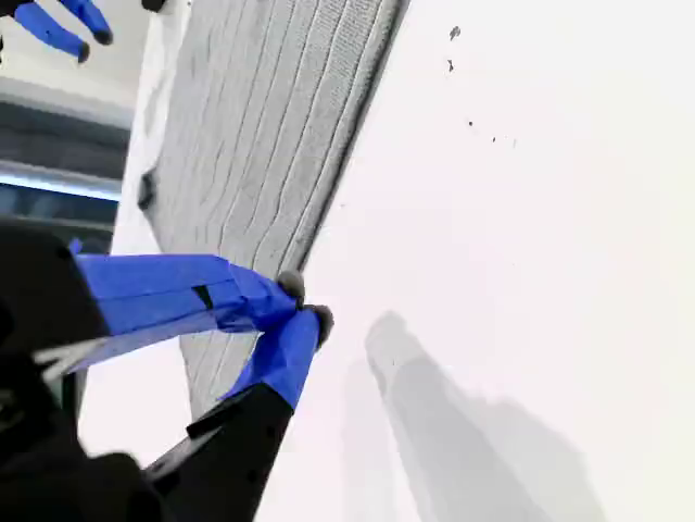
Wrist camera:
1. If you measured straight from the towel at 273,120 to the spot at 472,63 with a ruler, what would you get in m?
It comes to 0.120 m.
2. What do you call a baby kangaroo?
A joey
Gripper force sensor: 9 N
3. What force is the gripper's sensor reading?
The gripper's force sensor reads 9 N.
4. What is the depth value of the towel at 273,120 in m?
0.230 m from the camera.
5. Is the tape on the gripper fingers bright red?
No, the tape on the gripper fingers is blue.
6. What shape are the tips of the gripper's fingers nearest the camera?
Rounded
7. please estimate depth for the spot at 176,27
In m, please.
Looks like 0.407 m.
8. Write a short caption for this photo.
Robot gripper at a fabric's edge
